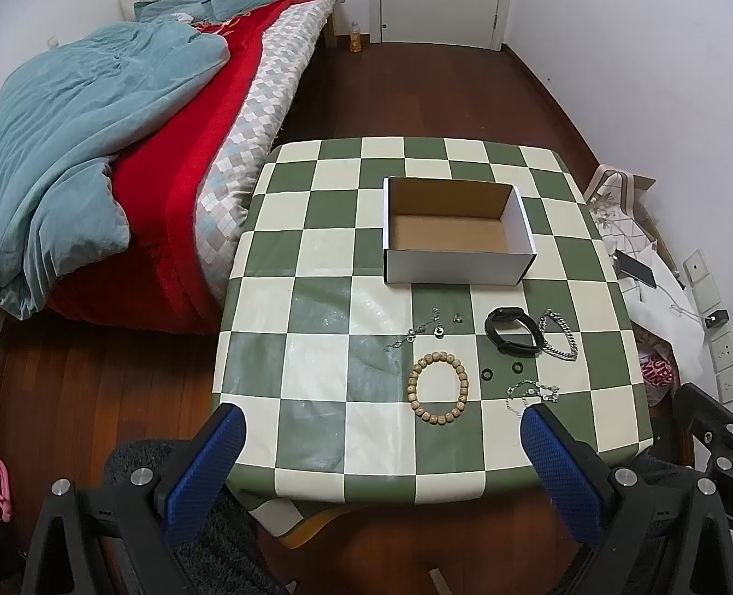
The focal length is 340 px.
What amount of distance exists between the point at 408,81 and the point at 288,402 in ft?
5.50

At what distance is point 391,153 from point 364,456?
1.484 ft

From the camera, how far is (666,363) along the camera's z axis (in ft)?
1.74

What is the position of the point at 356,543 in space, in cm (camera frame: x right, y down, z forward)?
(-2.7, 53.3, 58.3)

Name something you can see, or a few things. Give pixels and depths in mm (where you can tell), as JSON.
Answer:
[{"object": "thin silver chain", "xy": [529, 393]}, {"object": "empty white cardboard box", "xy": [458, 228], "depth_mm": 437}, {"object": "black band", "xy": [513, 329]}, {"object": "wooden bead bracelet", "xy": [438, 387]}, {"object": "silver curb chain", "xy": [559, 334]}]

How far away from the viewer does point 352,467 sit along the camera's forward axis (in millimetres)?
305

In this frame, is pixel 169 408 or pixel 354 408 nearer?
pixel 354 408

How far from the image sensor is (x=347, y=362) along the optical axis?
0.36 meters

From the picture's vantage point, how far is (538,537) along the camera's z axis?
55.2cm

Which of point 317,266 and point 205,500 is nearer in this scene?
point 205,500

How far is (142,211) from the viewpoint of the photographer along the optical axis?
432 mm

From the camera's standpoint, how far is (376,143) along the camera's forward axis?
53.4 cm

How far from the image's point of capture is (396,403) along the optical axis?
1.098 ft

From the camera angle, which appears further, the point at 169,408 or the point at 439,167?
the point at 169,408

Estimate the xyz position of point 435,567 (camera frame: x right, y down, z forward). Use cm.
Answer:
(14.3, 58.9, 54.5)

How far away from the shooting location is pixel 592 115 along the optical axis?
3.270 ft

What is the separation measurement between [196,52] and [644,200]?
131.1 centimetres

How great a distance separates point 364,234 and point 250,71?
614 mm
